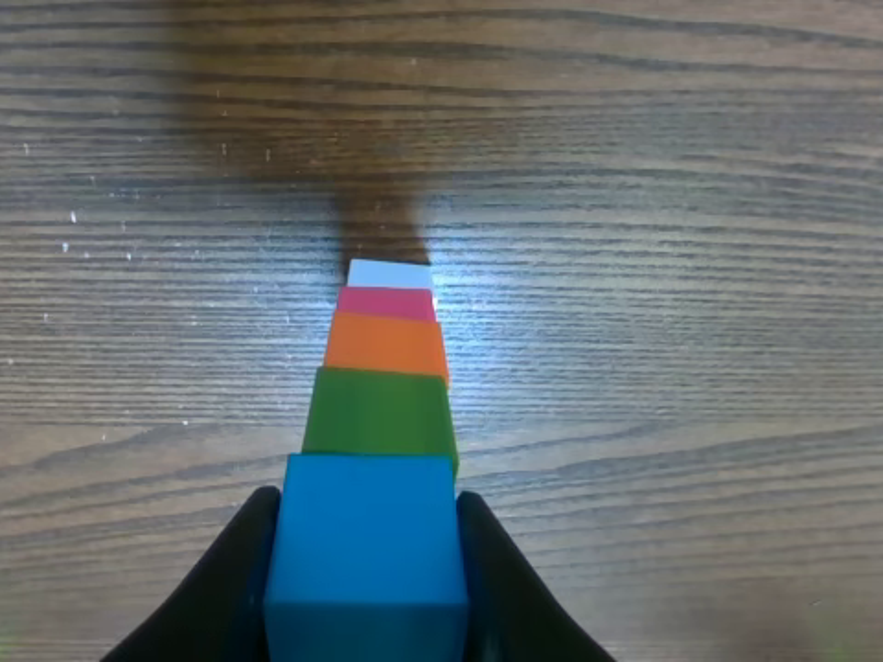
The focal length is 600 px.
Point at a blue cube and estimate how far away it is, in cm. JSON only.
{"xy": [366, 585], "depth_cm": 7.3}
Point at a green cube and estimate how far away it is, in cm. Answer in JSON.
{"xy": [378, 414], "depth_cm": 10.5}
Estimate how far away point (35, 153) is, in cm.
17.9
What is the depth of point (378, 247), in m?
0.189
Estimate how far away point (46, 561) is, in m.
0.255
